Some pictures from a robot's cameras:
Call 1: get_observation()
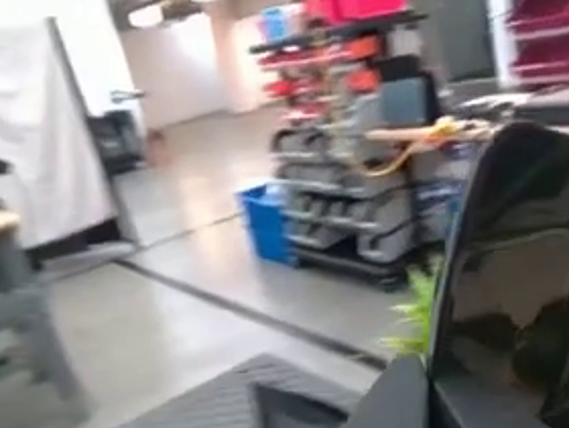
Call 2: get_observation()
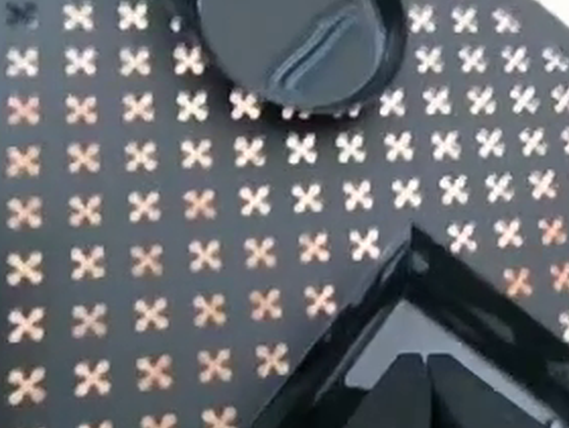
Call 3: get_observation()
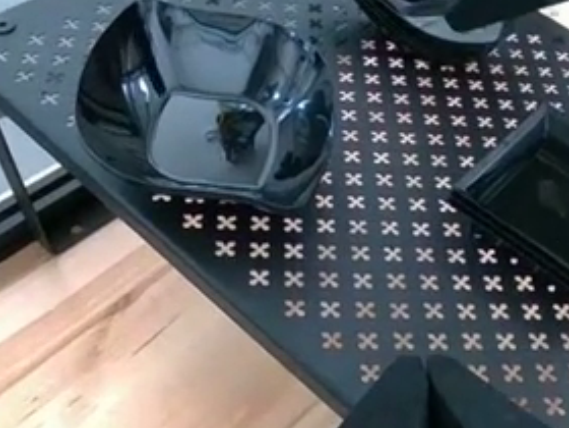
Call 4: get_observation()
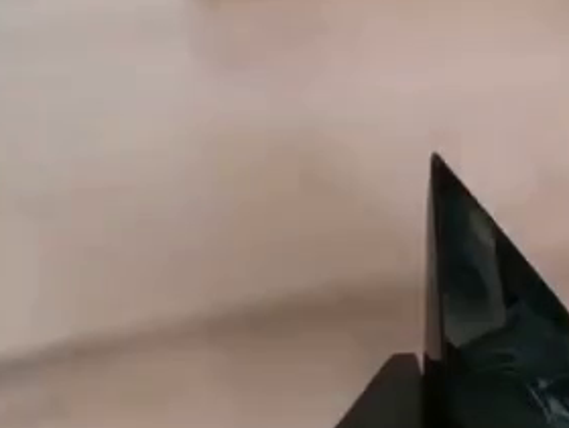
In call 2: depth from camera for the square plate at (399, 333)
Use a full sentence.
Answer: The camera's distance to the square plate at (399, 333) comes out to 0.13 m.
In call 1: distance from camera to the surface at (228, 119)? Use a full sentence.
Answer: The camera's distance to the surface at (228, 119) comes out to 5.29 m.
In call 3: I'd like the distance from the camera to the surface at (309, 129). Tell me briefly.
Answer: The depth of the surface at (309, 129) is 0.23 m.
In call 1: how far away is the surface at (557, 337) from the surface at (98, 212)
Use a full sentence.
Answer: The surface at (557, 337) lies at a distance from the surface at (98, 212) of about 4.42 m.
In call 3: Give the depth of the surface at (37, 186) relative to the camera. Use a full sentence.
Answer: The camera sees the surface at (37, 186) at a depth of 0.39 m.
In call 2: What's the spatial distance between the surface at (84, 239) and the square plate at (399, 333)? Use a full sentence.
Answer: From the surface at (84, 239) to the square plate at (399, 333) it is 0.07 m.
